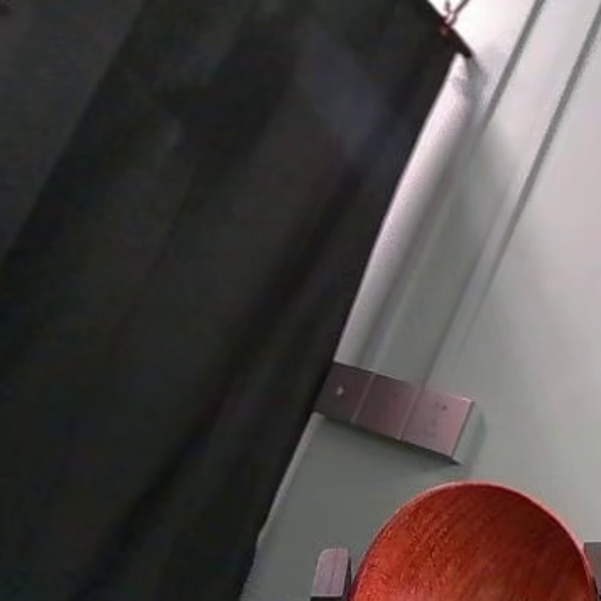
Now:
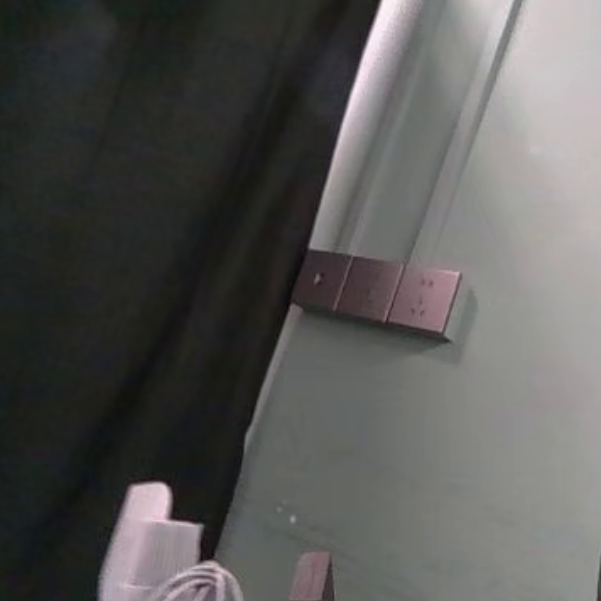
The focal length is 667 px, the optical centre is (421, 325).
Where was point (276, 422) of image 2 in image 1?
[289, 524]
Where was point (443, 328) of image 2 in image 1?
[452, 451]
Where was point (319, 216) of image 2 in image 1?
[346, 334]
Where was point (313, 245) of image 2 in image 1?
[338, 358]
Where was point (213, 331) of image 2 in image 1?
[239, 434]
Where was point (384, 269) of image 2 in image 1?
[402, 389]
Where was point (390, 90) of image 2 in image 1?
[422, 217]
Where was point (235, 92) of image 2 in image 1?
[280, 218]
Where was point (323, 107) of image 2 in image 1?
[359, 231]
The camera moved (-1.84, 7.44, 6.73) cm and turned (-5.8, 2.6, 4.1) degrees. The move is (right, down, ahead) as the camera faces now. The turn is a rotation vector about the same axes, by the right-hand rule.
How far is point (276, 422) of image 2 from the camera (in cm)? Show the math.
Same point in image 1: (289, 524)
Lens distortion: small
Without the rotation = (289, 524) rotated by (5.8, -2.6, -4.1) degrees = (273, 464)
Shift in y = 464 − 422 = 42 px
Pixels from centre = 464 − 325 = 139 px
Depth = (focal length × move down − pixels from centre × move ahead) / shift = (667 × 7.44 − 139 × 6.73) / 42 = (4962.48 − 935.47) / 42 = 4027.01 / 42 = 95.9 cm
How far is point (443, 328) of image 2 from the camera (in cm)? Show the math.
Same point in image 1: (452, 451)
Lens distortion: small
Without the rotation = (452, 451) rotated by (5.8, -2.6, -4.1) degrees = (428, 381)
Shift in y = 381 − 328 = 53 px
Pixels from centre = 381 − 325 = 56 px
Depth = (focal length × move down − pixels from centre × move ahead) / shift = (667 × 7.44 − 56 × 6.73) / 53 = (4962.48 − 376.88) / 53 = 4585.6 / 53 = 86.5 cm
